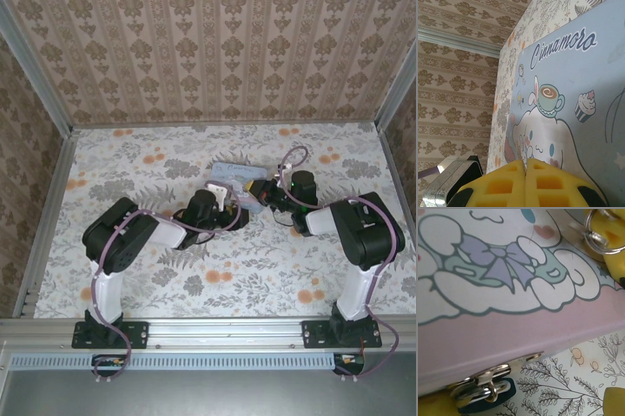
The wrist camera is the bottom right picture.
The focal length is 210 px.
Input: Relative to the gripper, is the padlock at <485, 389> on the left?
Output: Yes
